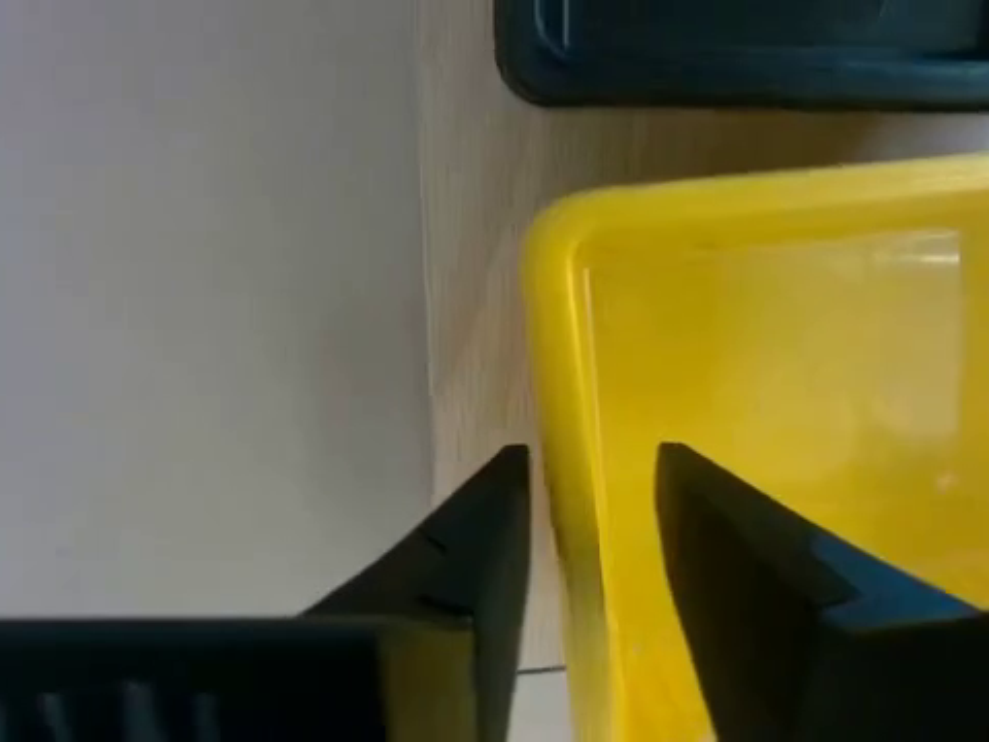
(1) How far should I advance the hand so its fingertips are level with the yellow basket at (909, 330)? Give it in inches.
Solution: 2.3 in
(2) on the wrist cam picture how far up or down is the yellow basket at (909, 330) from where the fingers aim
Give it in inches.
Solution: 0.4 in up
(3) Should the end effector go left or right so it's aligned with the yellow basket at (909, 330)?
Solution: right
